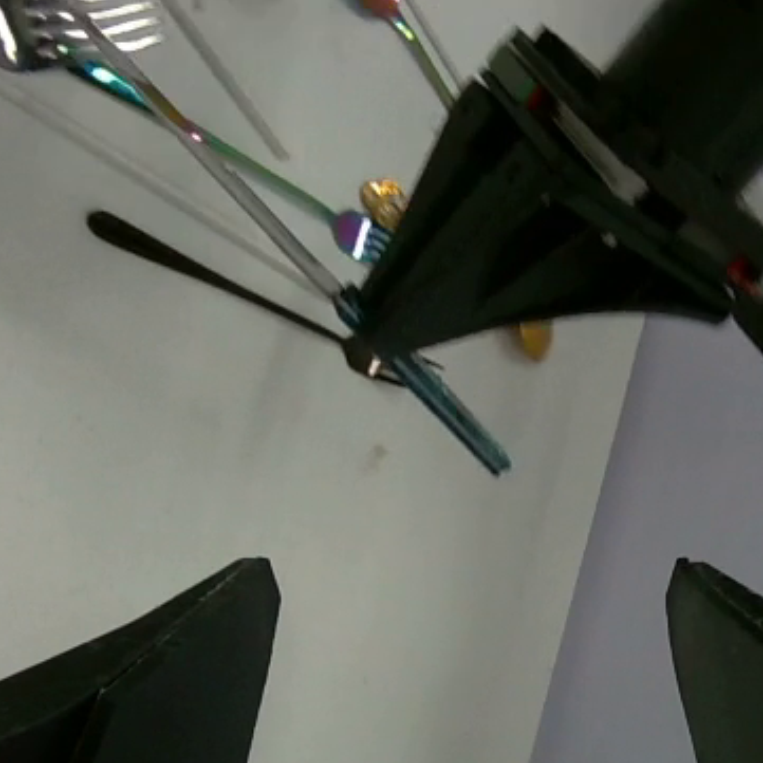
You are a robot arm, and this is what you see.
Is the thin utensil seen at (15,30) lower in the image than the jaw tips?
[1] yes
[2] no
2
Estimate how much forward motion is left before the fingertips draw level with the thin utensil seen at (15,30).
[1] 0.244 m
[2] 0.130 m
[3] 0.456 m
1
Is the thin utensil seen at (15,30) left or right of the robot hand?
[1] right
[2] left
2
